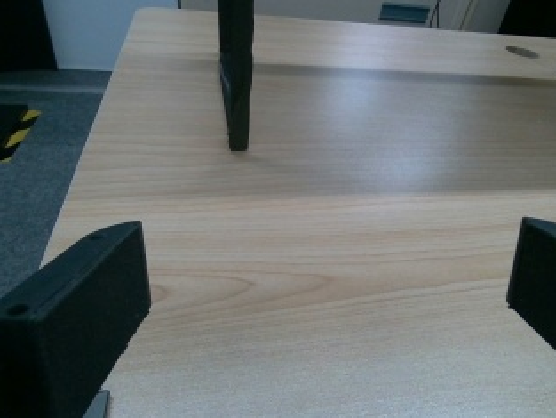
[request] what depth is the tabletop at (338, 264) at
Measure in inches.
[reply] About 7.8 in.
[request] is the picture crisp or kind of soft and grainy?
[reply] a bit soft and grainy
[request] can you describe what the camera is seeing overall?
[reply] the view is mostly a light wood-grain table, with dark gripper fingers at the left and right edges. a dark upright piece comes down from the top of the frame, and there's a round hole near the table's far right corner. off to the left you can see some floor and a bit of black and yellow striping.
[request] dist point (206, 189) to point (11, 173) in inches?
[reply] Just about 49.7 in.
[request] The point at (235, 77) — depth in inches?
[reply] The depth is 8.9 in.
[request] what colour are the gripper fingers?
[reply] black
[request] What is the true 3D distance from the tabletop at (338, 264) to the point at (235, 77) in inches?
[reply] Roughly 4.8 in.
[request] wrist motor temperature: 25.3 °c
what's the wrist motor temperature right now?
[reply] 25.3 °c
